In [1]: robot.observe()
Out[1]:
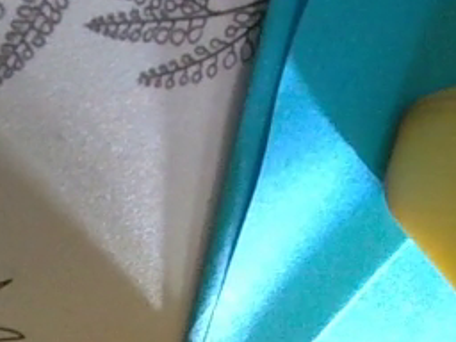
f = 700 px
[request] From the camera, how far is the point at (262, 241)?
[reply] 88 millimeters.
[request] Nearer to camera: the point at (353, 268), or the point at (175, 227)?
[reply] The point at (175, 227).
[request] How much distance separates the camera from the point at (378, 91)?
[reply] 87 millimeters.
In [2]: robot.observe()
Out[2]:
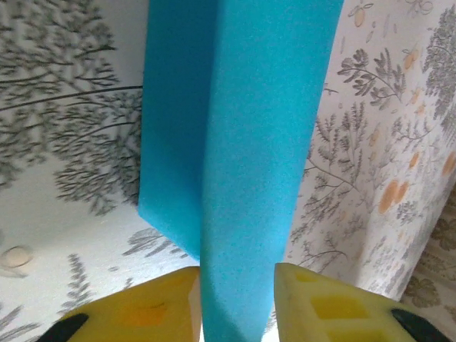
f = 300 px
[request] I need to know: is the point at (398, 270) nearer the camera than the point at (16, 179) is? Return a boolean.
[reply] False
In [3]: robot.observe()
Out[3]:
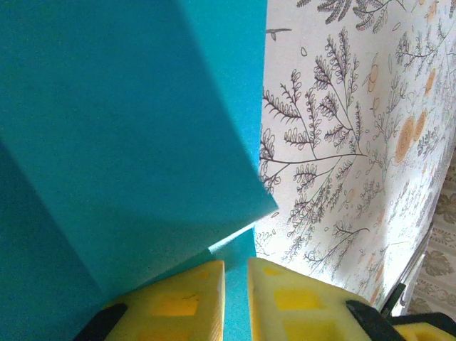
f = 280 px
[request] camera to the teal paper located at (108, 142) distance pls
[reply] 55 millimeters.
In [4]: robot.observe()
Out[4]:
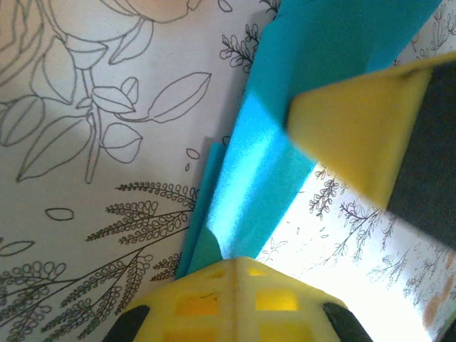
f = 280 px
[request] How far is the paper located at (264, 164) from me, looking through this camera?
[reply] 92 millimeters.
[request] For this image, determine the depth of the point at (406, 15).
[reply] 118 millimeters.
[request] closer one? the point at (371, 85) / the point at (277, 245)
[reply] The point at (371, 85).
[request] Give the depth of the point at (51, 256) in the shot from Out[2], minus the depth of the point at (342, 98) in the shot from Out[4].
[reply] 24 millimeters.
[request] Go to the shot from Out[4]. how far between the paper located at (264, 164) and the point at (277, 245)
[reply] 35 millimeters.
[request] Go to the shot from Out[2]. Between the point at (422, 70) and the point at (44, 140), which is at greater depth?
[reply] The point at (422, 70).
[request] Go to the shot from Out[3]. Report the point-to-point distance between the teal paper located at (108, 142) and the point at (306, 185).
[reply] 90 millimeters.
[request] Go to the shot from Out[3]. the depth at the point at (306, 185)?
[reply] 123 millimeters.
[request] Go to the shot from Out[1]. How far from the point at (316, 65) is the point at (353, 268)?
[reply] 36 millimeters.
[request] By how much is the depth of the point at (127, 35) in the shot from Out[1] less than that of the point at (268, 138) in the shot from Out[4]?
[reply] 25 millimeters.
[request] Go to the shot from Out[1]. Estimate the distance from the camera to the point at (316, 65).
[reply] 79 millimeters.
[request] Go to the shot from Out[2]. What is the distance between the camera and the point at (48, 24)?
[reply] 76 millimeters.
